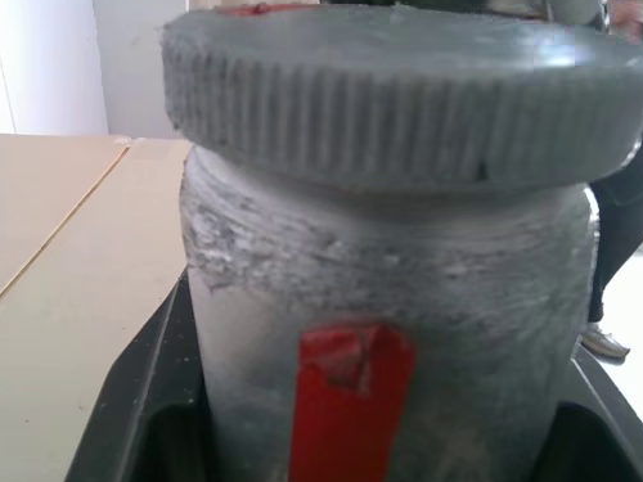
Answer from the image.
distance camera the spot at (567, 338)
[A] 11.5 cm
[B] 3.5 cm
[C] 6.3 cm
[C] 6.3 cm

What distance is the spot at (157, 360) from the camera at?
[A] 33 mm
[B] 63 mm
[B] 63 mm

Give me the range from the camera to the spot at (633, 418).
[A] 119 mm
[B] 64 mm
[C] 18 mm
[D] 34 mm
[B] 64 mm

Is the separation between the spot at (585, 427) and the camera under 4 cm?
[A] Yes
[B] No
[B] No

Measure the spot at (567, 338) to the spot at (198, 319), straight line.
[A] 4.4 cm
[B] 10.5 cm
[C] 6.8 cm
[A] 4.4 cm

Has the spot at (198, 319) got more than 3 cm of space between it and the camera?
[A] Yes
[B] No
[A] Yes

